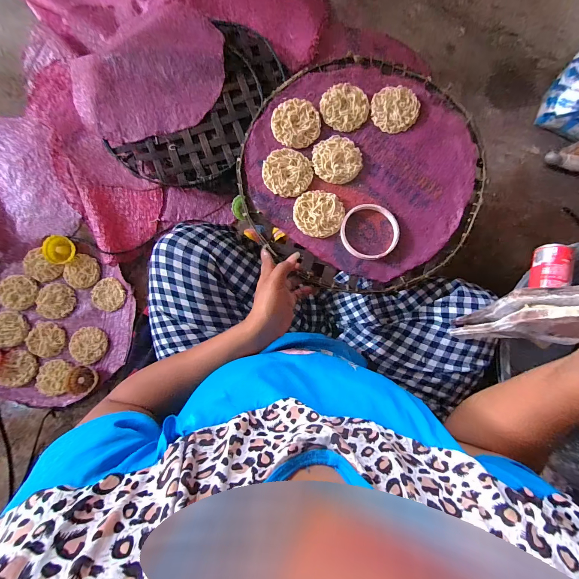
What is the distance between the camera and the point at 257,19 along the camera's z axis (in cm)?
67.1

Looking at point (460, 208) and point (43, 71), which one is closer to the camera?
point (460, 208)

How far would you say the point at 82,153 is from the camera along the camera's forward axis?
2.113 ft

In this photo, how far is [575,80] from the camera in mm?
585

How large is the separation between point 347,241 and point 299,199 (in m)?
0.10

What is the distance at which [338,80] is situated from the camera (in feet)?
1.52

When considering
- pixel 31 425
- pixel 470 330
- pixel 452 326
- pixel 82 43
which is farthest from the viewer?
pixel 82 43

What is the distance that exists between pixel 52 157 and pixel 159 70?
321 millimetres

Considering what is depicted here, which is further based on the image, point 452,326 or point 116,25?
point 116,25

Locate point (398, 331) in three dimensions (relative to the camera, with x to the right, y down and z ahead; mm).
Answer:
(182, 70, 467)

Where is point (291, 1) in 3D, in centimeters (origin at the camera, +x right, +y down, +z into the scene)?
(0.4, -69.8, 68.2)

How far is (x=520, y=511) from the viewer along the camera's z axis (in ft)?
0.64

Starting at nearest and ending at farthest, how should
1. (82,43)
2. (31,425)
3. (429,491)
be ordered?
(429,491) < (31,425) < (82,43)

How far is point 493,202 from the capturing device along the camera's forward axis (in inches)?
25.82

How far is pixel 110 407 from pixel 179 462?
209 mm

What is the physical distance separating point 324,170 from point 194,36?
497 mm

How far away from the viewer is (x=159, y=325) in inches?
18.08

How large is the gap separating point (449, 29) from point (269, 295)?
2.829 feet

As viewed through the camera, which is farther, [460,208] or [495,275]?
[495,275]

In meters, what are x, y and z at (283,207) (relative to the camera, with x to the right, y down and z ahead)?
(-0.009, -0.129, 0.442)

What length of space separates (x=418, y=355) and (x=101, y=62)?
0.88 m

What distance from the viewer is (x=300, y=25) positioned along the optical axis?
676 mm

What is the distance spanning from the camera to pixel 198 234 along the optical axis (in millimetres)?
462
